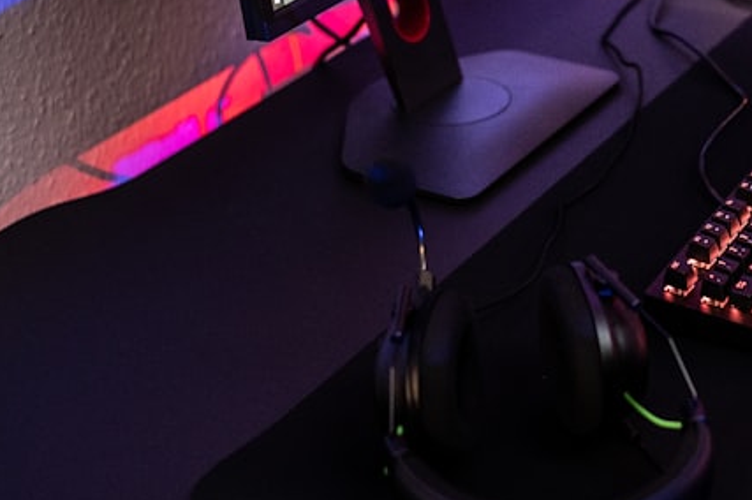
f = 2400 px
<question>Could you estimate how far the monitor stand is from the camera? Use metres.</question>
<answer>about 1.77 m</answer>
